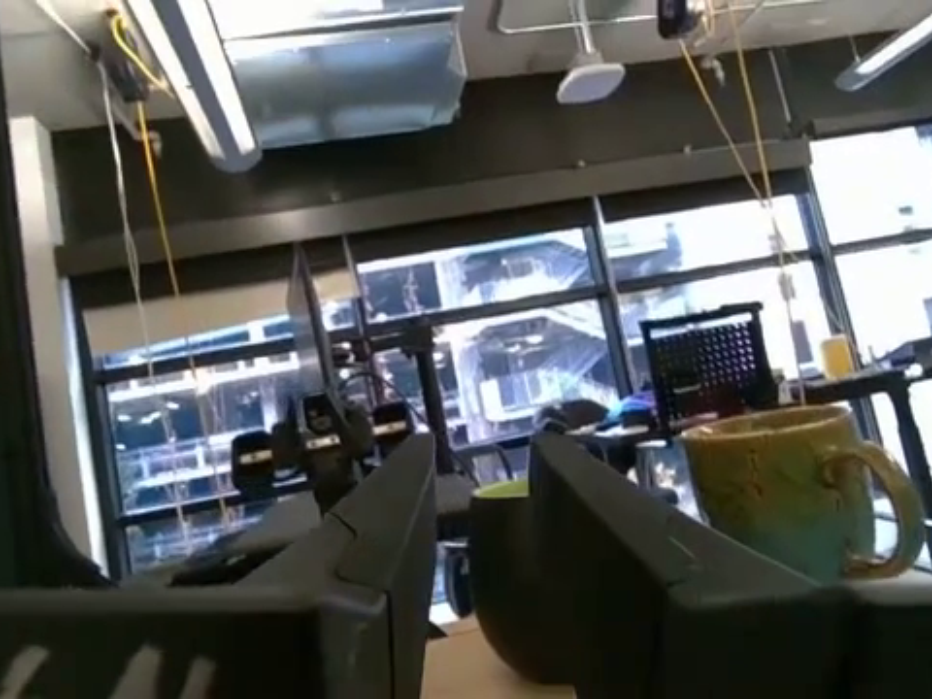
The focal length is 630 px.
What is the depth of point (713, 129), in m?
4.008
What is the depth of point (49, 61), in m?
3.088
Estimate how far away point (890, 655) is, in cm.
3.5
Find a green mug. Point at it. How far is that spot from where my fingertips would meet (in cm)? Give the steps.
Where the fingertips would meet: pixel (490, 458), depth ≈ 10.9 cm
Green mug: pixel (781, 463), depth ≈ 35.5 cm
Ahead = object depth - fingertip depth = 35.5 - 10.9 = 24.6 cm
Right of the fingertips ≈ 18.9 cm
Down from the fingertips ≈ 4.5 cm
Total distance = sqrt(ahead^2 + right^2 + down^2) = sqrt(24.6^2 + 18.9^2 + 4.5^2) = 31.3 cm
